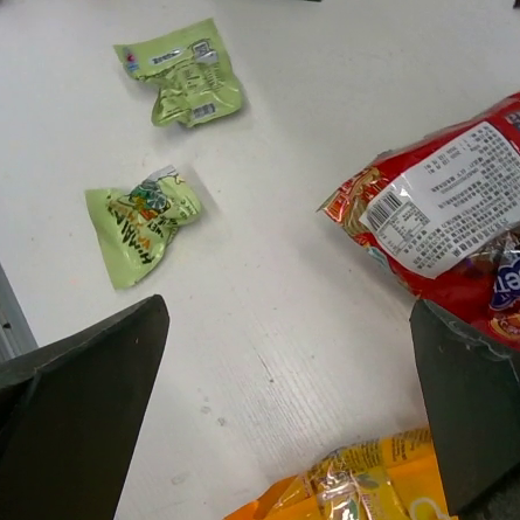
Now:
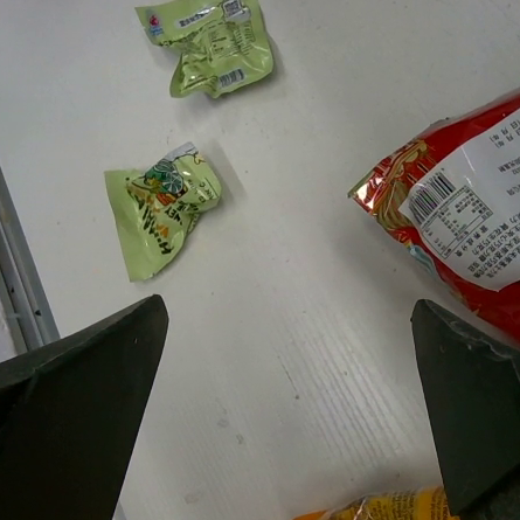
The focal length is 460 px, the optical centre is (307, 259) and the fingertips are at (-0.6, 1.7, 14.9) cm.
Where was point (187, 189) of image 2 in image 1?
[170, 206]
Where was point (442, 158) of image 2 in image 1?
[391, 181]
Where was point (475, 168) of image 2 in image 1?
[414, 189]
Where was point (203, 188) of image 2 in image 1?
[184, 205]
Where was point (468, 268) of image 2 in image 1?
[413, 261]
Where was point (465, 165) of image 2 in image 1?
[407, 186]
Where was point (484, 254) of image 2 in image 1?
[424, 250]
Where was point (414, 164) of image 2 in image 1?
[370, 185]
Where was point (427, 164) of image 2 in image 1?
[380, 185]
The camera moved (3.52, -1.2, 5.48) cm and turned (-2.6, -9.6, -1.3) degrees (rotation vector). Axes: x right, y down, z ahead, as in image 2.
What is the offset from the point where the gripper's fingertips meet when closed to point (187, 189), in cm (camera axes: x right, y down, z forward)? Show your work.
Match in image 1: (170, 206)
Lens distortion: small
With the camera's turn undone = (170, 206) rotated by (2.6, 9.6, 1.3) degrees = (251, 185)
Disparity in x = 251 − 187 = 64 px
Pixels from centre = 251 − 307 = -56 px
Depth = (focal length × move right − pixels from centre × move ahead) / disparity = (460 × 3.52 − (-56) × 5.48) / 64 = (1619.2 − (-306.88)) / 64 = 1926.08 / 64 = 30.1 cm
Right of the camera = (x − centre x) × depth / focal length = (187 − 307) × 30.1 / 460 = -7.9 cm
Down from the camera = (y − centre y) × depth / focal length = (189 − 259) × 30.1 / 460 = -4.6 cm
Offset = (right, down, depth) − fingertips = (-7.9, -4.6, 30.1) − (-0.6, 1.7, 14.9) = (-7.3, -6.3, 15.2) cm
Is that point where the fingertips would close? no
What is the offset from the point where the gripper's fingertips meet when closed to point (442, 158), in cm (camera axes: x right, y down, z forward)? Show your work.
Match in image 1: (391, 181)
Lens distortion: small
With the camera's turn undone = (391, 181) rotated by (2.6, 9.6, 1.3) degrees = (477, 158)
Disparity in x = 477 − 442 = 35 px
Pixels from centre = 477 − 307 = 170 px
Depth = (focal length × move right − pixels from centre × move ahead) / disparity = (460 × 3.52 − 170 × 5.48) / 35 = (1619.2 − 931.6) / 35 = 687.6 / 35 = 19.6 cm
Right of the camera = (x − centre x) × depth / focal length = (442 − 307) × 19.6 / 460 = 5.8 cm
Down from the camera = (y − centre y) × depth / focal length = (158 − 259) × 19.6 / 460 = -4.3 cm
Offset = (right, down, depth) − fingertips = (5.8, -4.3, 19.6) − (-0.6, 1.7, 14.9) = (6.4, -6.0, 4.7) cm
Is that point where the fingertips would close? no
